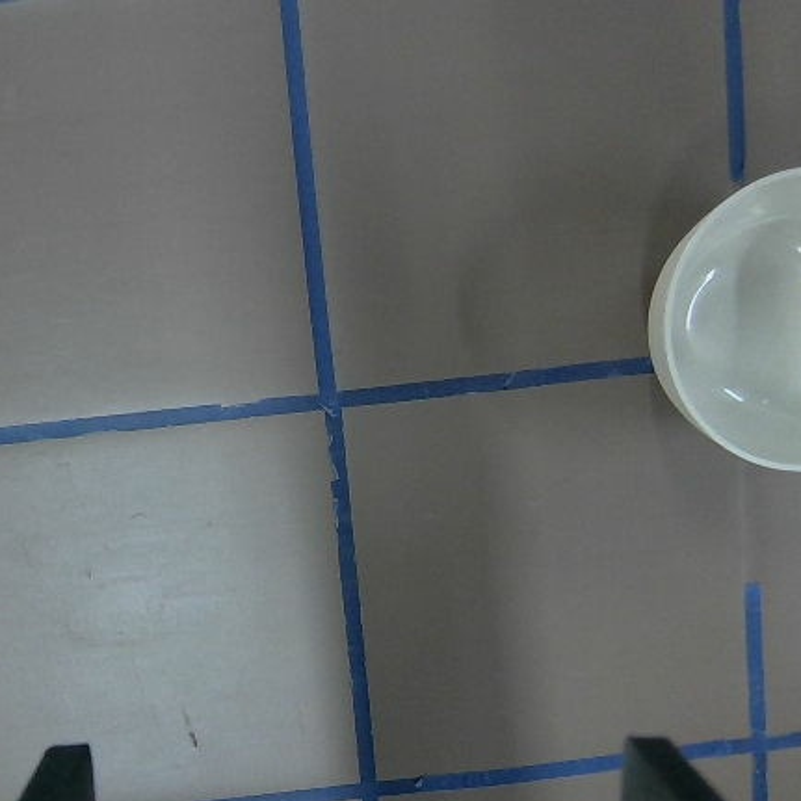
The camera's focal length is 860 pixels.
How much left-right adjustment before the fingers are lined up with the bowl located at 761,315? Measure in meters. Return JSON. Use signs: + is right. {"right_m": 0.256}
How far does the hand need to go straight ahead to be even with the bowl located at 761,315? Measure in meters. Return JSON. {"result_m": 0.346}
